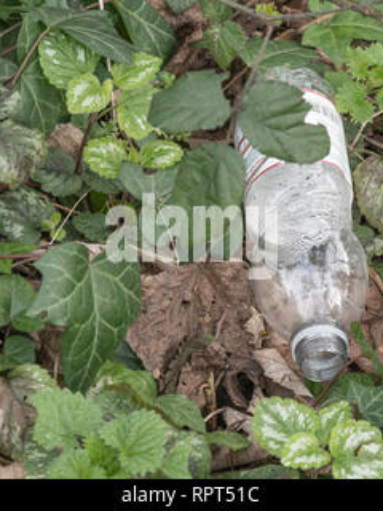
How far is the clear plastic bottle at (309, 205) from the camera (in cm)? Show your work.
Edges: (276, 66), (329, 381)
True span ≈ 18.0 cm
Span in the image = √((329 - 276)² + (381 - 66)²) = 319 px
Focal length ≈ 2410 px
Distance from the camera = focal length · true span / span in the image = 2410 · 18.0 / 319 = 136.0 cm
